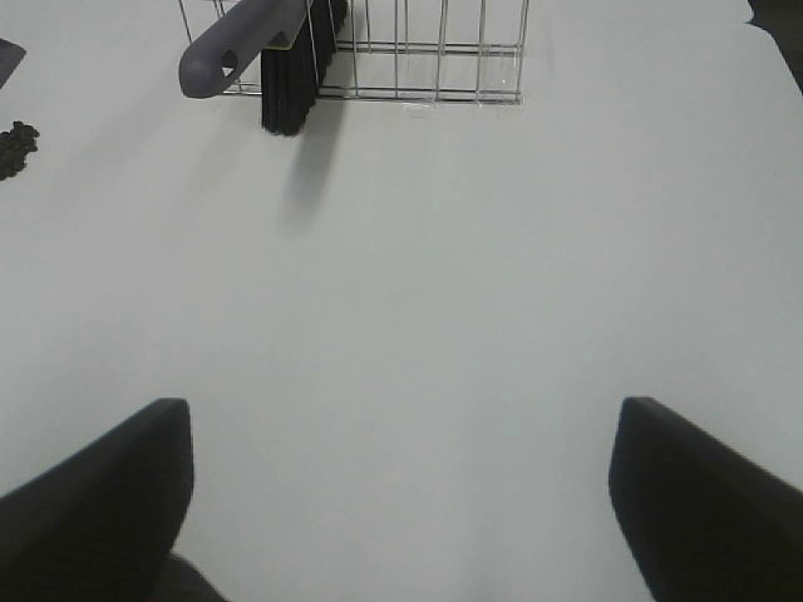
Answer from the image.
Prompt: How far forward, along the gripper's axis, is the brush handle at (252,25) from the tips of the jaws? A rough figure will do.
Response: Close to 35 cm.

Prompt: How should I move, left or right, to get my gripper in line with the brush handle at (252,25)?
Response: Pretty sure it's left.

